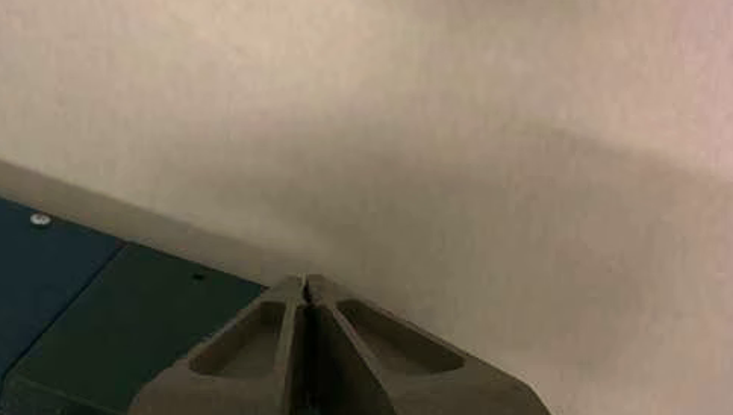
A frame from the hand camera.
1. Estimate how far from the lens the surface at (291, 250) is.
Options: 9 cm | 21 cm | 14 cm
14 cm
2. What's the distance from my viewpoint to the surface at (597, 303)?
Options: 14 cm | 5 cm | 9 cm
14 cm
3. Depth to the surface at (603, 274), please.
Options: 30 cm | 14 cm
14 cm
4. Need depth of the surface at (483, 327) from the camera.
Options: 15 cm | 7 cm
15 cm
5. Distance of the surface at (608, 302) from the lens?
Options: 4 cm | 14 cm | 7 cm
14 cm
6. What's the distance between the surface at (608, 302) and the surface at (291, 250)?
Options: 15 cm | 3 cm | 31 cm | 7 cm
7 cm
